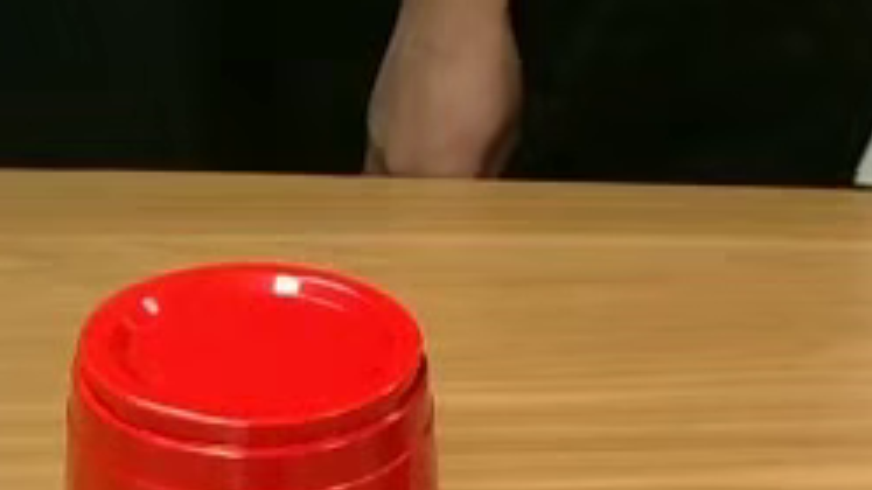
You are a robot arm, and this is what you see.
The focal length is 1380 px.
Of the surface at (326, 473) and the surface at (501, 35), the surface at (501, 35) is lower.
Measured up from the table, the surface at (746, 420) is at 0.0cm.
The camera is 22.9cm above the table.
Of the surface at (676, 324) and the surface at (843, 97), the surface at (676, 324) is lower.
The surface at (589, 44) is 5.2cm above the table.
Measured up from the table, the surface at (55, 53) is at 3.4cm.
